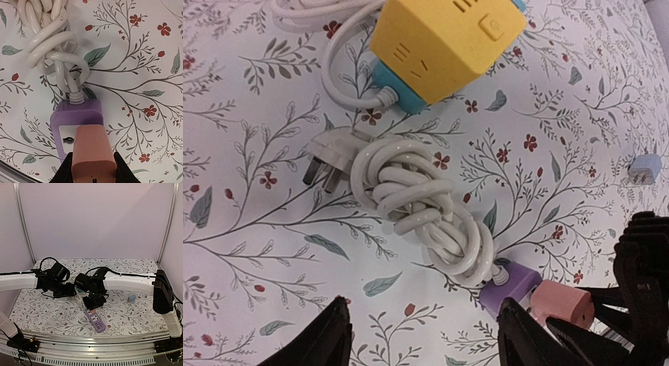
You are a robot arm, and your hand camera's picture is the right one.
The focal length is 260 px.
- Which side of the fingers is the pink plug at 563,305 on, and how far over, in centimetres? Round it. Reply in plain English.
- Taken left-right from the claw, the pink plug at 563,305 is located 10cm to the right.
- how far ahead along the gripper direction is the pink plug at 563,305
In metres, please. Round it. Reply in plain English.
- The along-axis distance from the fingertips to the pink plug at 563,305 works out to 0.04m.
